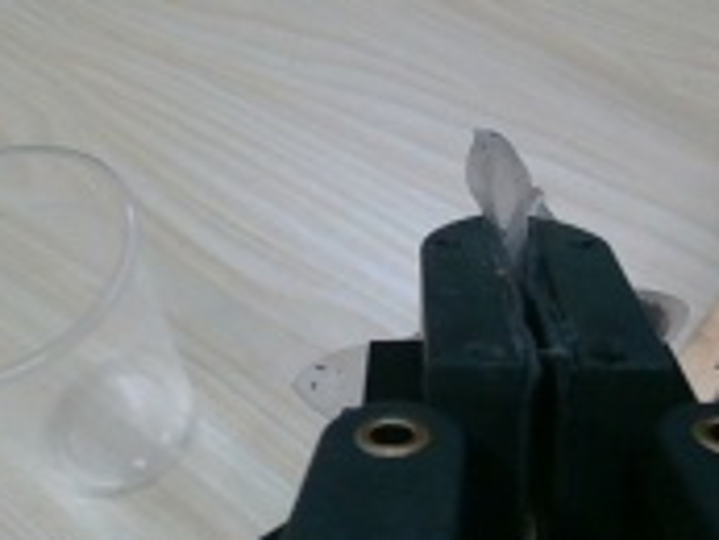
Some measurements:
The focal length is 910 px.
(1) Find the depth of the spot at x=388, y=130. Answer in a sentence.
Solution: It's 352 millimeters away.
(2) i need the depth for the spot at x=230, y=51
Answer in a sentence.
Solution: The spot at x=230, y=51 sits about 389 millimeters away.
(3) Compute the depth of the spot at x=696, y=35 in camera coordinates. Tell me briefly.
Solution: 362 millimeters, roughly.
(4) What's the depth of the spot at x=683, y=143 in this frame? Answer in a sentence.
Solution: Its depth is about 331 millimeters.
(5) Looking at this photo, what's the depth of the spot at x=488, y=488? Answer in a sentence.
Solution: I'd estimate 82 millimeters.
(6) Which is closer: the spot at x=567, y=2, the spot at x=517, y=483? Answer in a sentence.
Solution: The spot at x=517, y=483 is in front.
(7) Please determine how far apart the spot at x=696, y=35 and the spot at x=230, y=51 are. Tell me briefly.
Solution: Just about 197 millimeters.
